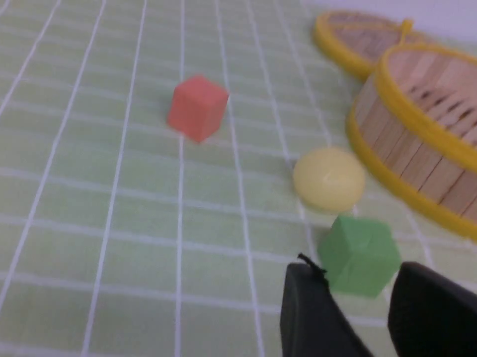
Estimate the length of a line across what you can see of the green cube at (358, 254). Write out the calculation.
Actual span ~ 5.1 cm
Opposite edges: (352, 294), (365, 218)
Span in the image = sqrt((365 - 352)**2 + (294 - 218)**2) = 77 px
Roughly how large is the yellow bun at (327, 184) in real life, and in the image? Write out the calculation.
Actual span ~ 5.0 cm
Opposite edges: (321, 209), (337, 147)
Span in the image = sqrt((337 - 321)**2 + (209 - 147)**2) = 64 px
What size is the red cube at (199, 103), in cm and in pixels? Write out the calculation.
Actual span ~ 4.9 cm
Opposite edges: (182, 132), (212, 82)
Span in the image = sqrt((212 - 182)**2 + (132 - 82)**2) = 58 px
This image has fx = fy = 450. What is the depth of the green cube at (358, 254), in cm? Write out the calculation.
Distance = focal length * actual span / span in the image = 450 * 5.1 / 77 = 29.8 cm
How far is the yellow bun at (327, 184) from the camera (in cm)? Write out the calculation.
Distance = focal length * actual span / span in the image = 450 * 5.0 / 64 = 35.2 cm
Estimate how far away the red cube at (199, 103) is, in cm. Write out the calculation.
Distance = focal length * actual span / span in the image = 450 * 4.9 / 58 = 38.0 cm
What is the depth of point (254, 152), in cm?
39.3
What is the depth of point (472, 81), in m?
0.504
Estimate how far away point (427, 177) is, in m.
0.370
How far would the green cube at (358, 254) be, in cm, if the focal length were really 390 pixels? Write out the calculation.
Distance = focal length * actual span / span in the image = 390 * 5.1 / 77 = 25.8 cm
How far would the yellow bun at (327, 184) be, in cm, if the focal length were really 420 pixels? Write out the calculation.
Distance = focal length * actual span / span in the image = 420 * 5.0 / 64 = 32.8 cm
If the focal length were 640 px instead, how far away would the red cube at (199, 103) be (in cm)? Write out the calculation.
Distance = focal length * actual span / span in the image = 640 * 4.9 / 58 = 54.1 cm
